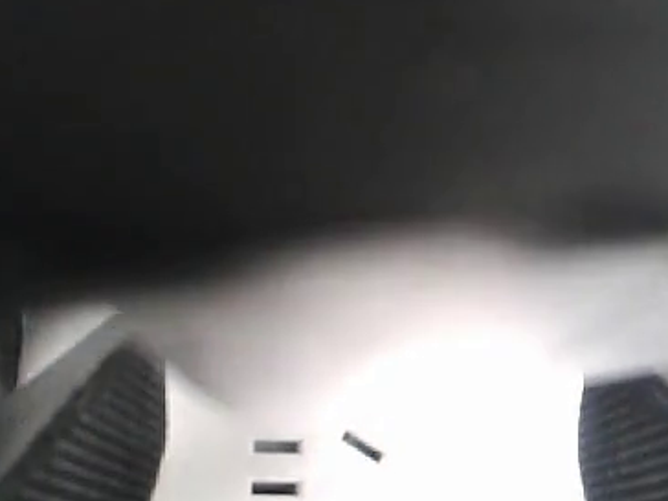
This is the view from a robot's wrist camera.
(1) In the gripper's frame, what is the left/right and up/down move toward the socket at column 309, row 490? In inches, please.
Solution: Left 0.4 in / down 1.0 in
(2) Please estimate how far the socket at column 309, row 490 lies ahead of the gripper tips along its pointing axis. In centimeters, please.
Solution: Roughly 2.0 cm
